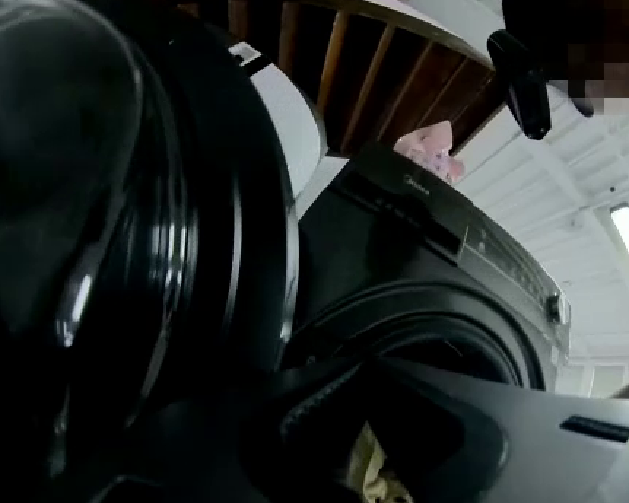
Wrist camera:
Q: How far from the spot at pixel [453, 162] is the machine at [460, 273]? Use a full sentence.
A: The 3D distance between the machine at [460, 273] and the spot at pixel [453, 162] comes to 351 millimetres.
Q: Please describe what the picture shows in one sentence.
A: The picture shows a tilted, close-up view of dark front-loading laundry machines, with a pink item on top of one of them, brown wooden slats behind, a white ceiling above, and part of a dark gripper in the foreground.
Q: Which one is less deep in the scene, the spot at pixel [422, 285] or the spot at pixel [530, 188]? Use a full sentence.
A: Weighing the spot at pixel [422, 285] against the spot at pixel [530, 188] for camera distance, the nearer is the spot at pixel [422, 285].
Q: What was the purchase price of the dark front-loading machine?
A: The purchase price cannot be determined from the photo.
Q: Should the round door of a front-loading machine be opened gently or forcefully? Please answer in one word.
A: Gently
